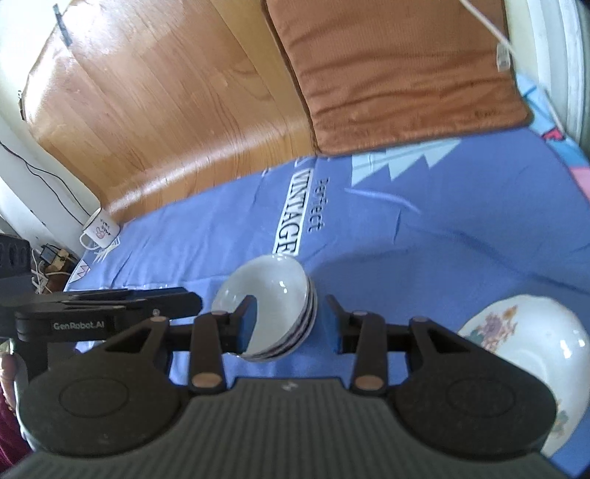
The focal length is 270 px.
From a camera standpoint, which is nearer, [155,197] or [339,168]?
[339,168]

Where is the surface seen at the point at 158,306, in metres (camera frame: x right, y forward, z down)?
(-0.089, 0.172, 0.049)

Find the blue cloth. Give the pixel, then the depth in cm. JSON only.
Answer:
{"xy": [424, 258], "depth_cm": 21.9}

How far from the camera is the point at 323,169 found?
1.306ft

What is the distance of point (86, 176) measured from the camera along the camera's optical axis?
67.3cm

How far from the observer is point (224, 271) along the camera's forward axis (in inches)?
13.38

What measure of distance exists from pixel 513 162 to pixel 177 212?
58.5cm

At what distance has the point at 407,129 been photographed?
1.176 feet

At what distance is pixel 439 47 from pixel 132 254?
2.261 feet

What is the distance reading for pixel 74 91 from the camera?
17.20 inches

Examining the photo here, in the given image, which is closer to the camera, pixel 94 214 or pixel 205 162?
pixel 205 162

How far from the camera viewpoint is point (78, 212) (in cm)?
78.7

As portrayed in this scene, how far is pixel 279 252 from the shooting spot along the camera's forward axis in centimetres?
31.8

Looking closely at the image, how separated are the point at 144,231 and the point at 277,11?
1.700 feet

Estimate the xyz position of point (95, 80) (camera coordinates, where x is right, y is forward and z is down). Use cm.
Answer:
(-42.2, 42.2, -34.3)

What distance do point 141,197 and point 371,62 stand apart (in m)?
0.639

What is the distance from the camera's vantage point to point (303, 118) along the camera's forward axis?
18.05 inches

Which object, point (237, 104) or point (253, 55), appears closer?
point (253, 55)
